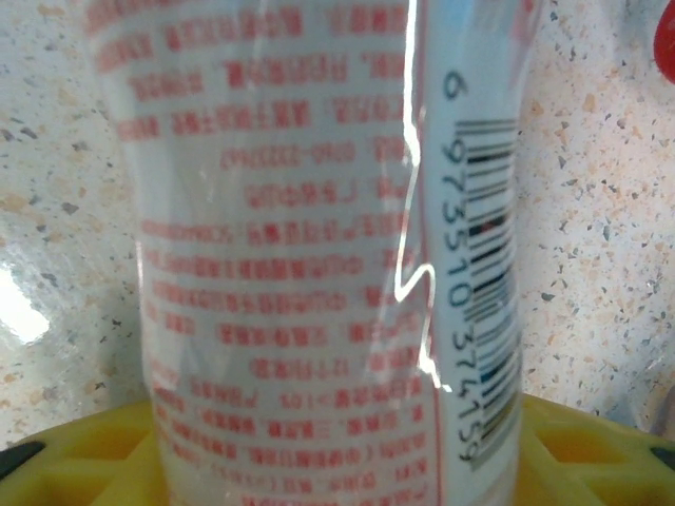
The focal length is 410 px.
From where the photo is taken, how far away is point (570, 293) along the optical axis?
11.4 centimetres

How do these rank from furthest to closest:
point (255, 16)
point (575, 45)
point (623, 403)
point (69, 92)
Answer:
point (623, 403)
point (575, 45)
point (69, 92)
point (255, 16)

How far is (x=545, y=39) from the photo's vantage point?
0.327 feet

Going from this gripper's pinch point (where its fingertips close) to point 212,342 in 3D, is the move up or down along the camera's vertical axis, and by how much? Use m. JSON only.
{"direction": "up", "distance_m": 0.022}

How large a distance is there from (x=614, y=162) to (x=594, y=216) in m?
0.016

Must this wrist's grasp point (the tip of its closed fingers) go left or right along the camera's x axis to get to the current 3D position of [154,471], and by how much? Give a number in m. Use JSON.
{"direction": "left", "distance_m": 0.027}

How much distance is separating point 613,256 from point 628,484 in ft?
0.256

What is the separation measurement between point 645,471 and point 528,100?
81 mm

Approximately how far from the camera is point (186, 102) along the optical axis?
51 millimetres

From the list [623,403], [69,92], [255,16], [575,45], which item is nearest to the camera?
[255,16]

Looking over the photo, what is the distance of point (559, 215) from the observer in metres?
0.109

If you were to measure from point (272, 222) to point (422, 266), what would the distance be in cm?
2.0

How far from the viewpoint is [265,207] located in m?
0.051

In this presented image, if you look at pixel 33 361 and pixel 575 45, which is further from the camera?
pixel 575 45

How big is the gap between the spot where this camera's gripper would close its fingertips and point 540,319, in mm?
60

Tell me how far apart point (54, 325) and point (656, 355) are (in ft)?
0.541

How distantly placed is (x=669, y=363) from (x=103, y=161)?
0.169 metres

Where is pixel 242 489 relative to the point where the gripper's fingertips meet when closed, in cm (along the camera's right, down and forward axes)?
(-1.4, -0.3, -3.9)

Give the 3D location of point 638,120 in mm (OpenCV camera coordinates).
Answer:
(83, -36, 112)

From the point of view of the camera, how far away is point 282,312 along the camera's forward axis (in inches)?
2.03

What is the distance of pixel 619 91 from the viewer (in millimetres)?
108

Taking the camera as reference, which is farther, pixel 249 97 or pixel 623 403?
pixel 623 403

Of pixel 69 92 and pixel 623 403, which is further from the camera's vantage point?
pixel 623 403

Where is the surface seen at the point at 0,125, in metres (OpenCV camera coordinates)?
(-0.059, -0.022, 0.072)

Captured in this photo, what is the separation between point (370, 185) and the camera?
51 millimetres

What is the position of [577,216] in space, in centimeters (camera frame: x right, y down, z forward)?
(6.5, -1.0, 11.1)

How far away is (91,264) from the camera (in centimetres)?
7.9
